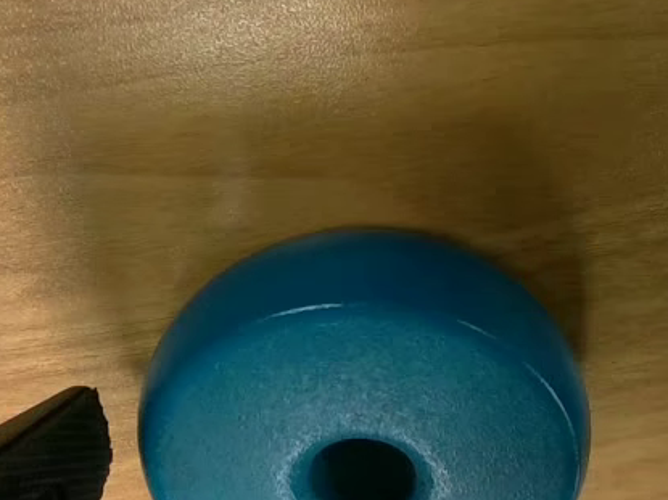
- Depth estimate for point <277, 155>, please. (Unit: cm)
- That's 8.8 cm.
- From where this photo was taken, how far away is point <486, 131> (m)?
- Approximately 0.084 m.
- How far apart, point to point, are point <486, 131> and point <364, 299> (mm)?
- That's roughly 29 mm.
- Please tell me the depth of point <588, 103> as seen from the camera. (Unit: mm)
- About 80 mm from the camera.
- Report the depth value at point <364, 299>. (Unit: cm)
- Somewhere near 7.8 cm.
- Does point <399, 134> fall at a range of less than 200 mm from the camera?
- Yep.
